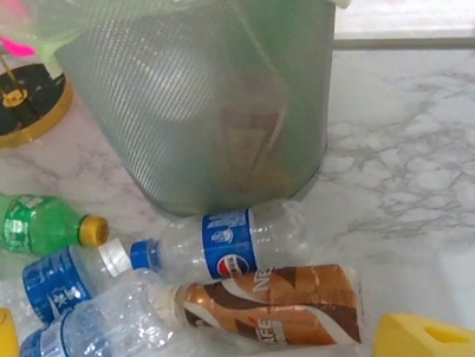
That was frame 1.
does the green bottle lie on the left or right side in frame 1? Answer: Left.
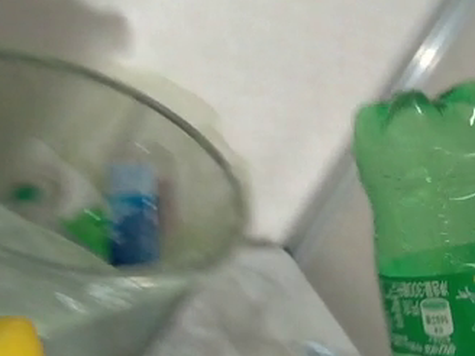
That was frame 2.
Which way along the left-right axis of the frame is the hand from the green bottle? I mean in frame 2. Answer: Left.
